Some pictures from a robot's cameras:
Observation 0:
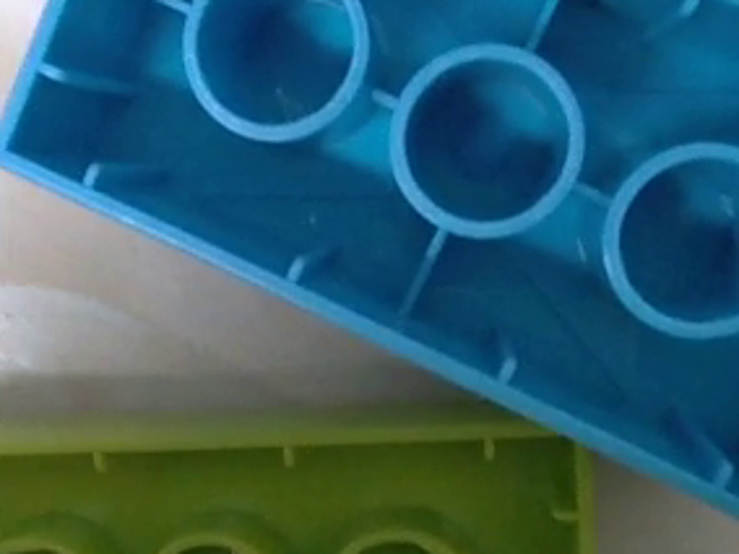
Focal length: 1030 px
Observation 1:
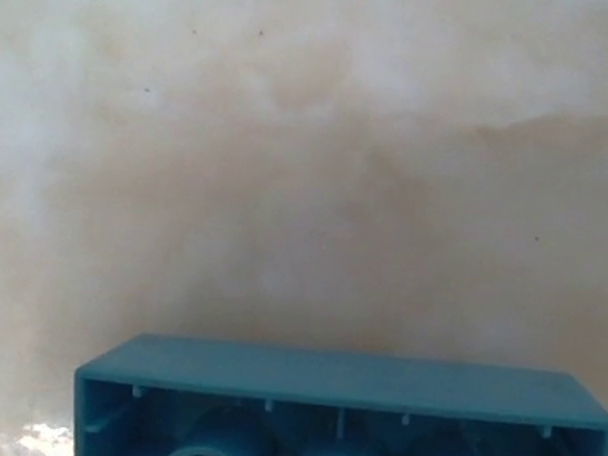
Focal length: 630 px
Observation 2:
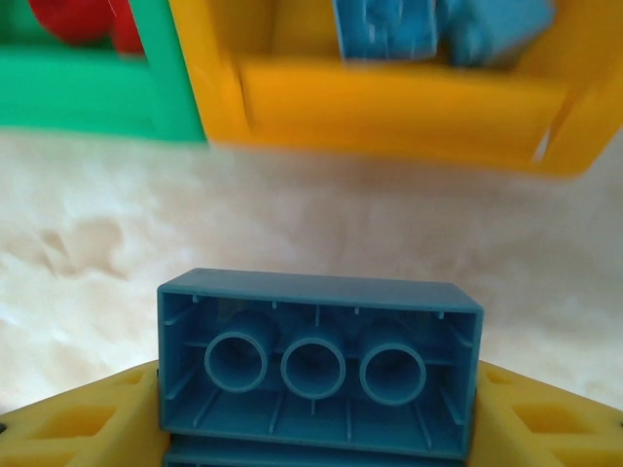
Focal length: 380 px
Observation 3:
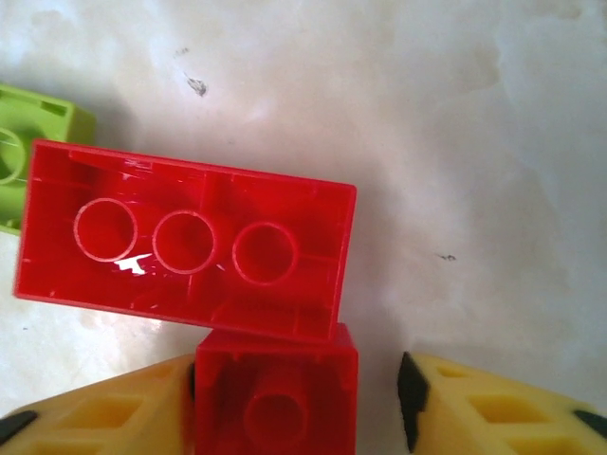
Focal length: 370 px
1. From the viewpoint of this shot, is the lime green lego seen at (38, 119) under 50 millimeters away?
no
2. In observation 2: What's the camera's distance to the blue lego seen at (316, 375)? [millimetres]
84 millimeters
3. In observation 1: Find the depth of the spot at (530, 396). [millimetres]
77 millimeters
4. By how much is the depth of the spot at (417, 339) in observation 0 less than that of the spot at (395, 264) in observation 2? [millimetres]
76 millimeters
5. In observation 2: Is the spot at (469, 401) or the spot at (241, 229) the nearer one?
the spot at (469, 401)
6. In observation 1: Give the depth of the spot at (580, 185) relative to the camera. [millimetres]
89 millimeters
